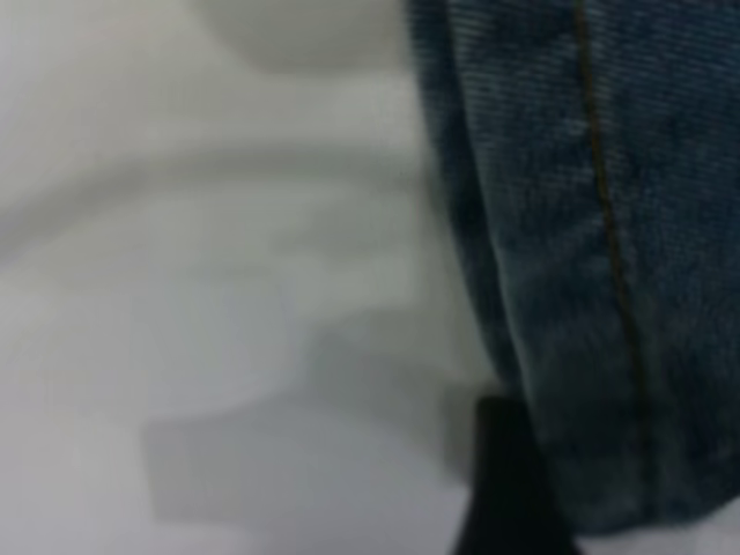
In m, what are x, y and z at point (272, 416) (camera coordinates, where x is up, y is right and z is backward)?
(-0.020, -0.016, -0.108)

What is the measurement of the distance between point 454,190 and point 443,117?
0.036ft

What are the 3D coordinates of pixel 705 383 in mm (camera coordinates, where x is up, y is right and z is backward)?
(-16, 53, -115)

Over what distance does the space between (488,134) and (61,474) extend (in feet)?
0.272

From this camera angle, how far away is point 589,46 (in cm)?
10.3

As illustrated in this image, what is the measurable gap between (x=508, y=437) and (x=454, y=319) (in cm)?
2.0

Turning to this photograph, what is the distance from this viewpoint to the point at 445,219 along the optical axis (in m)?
0.108

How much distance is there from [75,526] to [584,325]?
0.085 meters

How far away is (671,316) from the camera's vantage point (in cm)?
11.3

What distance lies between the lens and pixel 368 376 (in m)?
0.108

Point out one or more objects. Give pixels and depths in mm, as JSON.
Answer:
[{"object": "hemmed cuff", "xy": [577, 290], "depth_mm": 113}]

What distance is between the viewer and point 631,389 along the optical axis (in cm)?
11.7

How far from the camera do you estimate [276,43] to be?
0.314 ft

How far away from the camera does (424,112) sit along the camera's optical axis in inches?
4.08

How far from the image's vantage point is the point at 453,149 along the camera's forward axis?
0.347ft
